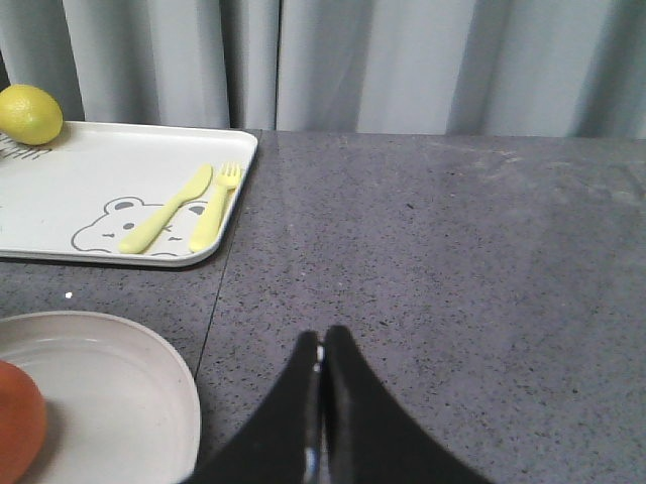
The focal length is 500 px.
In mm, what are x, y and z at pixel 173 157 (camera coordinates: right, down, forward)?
(-166, -82, 565)

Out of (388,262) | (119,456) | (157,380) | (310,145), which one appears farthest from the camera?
(310,145)

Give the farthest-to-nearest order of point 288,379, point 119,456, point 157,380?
1. point 157,380
2. point 119,456
3. point 288,379

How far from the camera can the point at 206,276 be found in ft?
1.301

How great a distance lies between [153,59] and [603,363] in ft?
1.917

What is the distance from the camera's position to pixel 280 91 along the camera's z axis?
0.637 metres

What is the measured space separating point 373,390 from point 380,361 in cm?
25.4

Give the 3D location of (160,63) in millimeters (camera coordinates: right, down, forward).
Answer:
(-200, -211, 630)

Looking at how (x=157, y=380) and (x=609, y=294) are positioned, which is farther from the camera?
(x=609, y=294)

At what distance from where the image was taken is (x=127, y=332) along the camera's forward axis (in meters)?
0.313

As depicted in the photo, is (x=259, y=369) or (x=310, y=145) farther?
(x=310, y=145)

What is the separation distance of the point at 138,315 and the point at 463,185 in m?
0.359

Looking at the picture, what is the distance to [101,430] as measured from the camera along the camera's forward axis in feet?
0.917

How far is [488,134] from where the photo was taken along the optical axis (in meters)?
0.697

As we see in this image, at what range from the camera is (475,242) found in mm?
450

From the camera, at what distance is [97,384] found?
0.304 metres

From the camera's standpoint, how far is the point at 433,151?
0.615m

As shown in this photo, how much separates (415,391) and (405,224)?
0.195 metres

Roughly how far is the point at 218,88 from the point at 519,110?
1.307 feet

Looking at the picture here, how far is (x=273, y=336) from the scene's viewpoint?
1.134ft

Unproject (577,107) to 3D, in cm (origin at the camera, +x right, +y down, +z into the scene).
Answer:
(33.5, -16.0, 65.2)

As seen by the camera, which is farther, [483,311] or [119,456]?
[483,311]

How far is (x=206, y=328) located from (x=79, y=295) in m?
0.105
